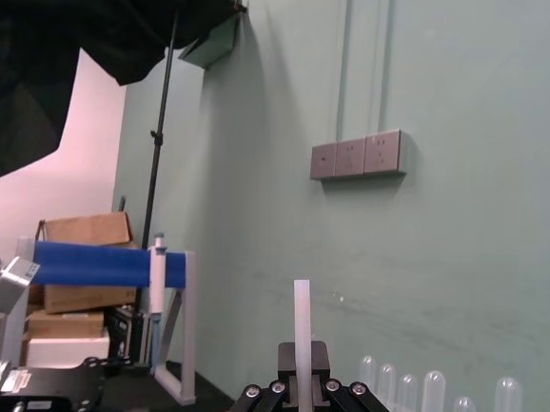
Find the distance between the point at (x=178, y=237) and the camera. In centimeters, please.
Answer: Around 162.2 cm.
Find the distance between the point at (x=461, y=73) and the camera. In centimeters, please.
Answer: Around 71.5 cm.
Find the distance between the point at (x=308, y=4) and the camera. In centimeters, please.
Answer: Around 111.0 cm.
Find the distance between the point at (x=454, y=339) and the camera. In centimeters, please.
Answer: Around 65.5 cm.
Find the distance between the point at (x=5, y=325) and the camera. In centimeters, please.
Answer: Around 54.2 cm.
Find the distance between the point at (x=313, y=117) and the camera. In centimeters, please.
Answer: Around 103.0 cm.
